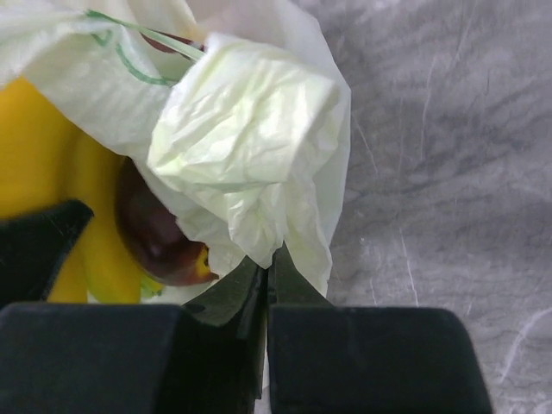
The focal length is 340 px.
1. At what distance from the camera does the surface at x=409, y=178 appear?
17.6 centimetres, roughly.
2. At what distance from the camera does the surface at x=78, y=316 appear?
3.3 centimetres, roughly.
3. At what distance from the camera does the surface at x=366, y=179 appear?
18.5 centimetres, roughly.
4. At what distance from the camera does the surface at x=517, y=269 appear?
16.4 centimetres, roughly.
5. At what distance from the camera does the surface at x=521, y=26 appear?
14.4 centimetres, roughly.
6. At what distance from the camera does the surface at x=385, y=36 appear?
16.6 centimetres, roughly.
